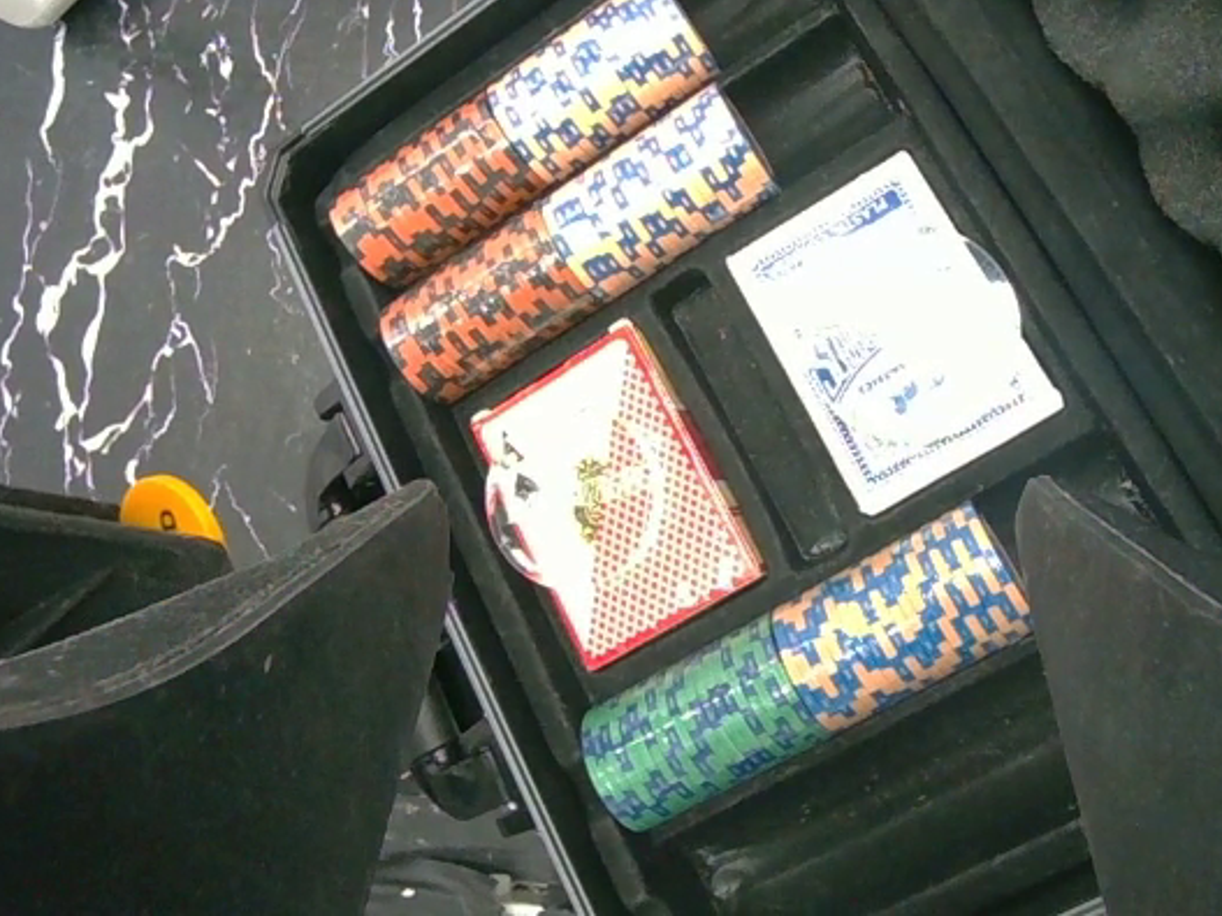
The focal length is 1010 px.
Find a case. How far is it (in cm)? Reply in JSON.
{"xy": [852, 1], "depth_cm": 29.9}
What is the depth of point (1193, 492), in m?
0.256
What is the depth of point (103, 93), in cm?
43.2
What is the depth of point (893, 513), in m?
0.295
